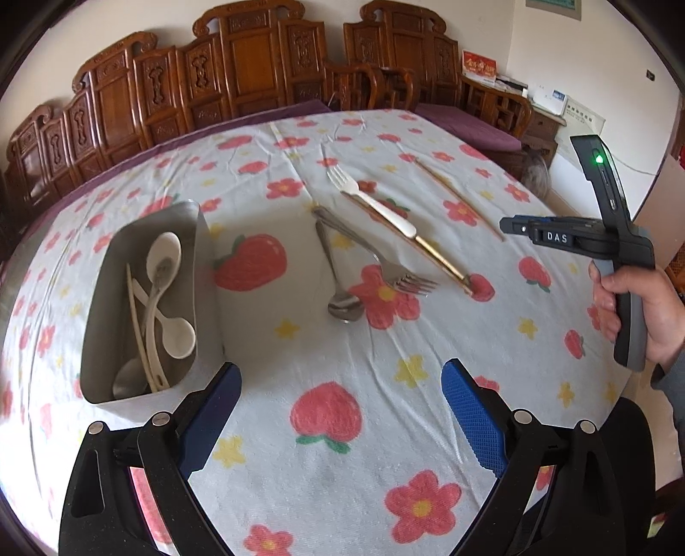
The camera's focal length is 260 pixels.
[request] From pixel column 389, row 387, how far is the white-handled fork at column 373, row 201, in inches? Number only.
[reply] 8
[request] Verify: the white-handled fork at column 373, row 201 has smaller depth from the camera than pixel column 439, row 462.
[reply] no
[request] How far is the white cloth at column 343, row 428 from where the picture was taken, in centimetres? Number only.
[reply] 17
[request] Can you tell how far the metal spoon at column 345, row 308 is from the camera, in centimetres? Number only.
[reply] 22
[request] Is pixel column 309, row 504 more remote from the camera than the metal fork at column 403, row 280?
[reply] no
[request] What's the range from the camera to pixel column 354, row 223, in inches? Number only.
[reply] 11
